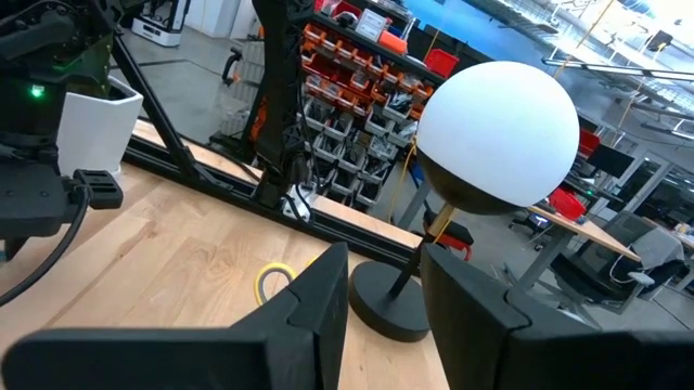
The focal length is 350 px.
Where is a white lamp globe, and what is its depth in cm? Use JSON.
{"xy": [497, 133], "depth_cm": 39.8}
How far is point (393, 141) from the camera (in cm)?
219.9
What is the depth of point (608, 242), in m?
2.455
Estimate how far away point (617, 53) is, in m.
4.002
